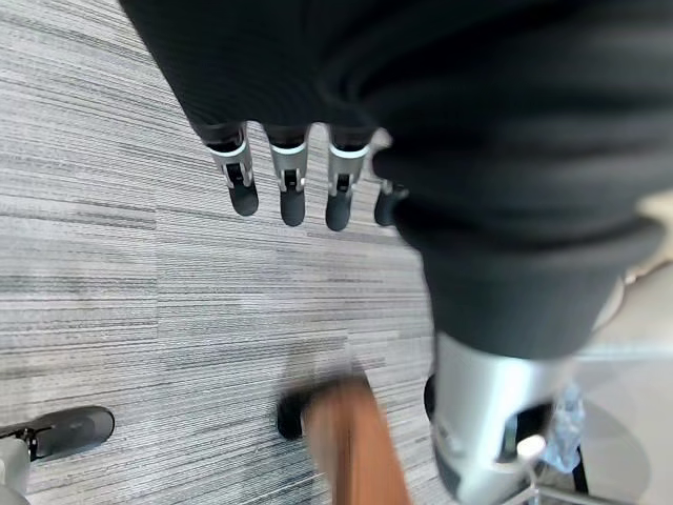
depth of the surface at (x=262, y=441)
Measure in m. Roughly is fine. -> Around 0.60 m
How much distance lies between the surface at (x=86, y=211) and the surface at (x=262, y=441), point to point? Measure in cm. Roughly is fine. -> Around 48 cm
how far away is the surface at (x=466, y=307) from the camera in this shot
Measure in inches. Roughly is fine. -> Around 2 in
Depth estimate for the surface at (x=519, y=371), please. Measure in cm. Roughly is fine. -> Around 6 cm
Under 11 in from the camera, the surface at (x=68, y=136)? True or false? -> False
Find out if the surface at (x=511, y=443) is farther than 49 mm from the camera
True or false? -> True
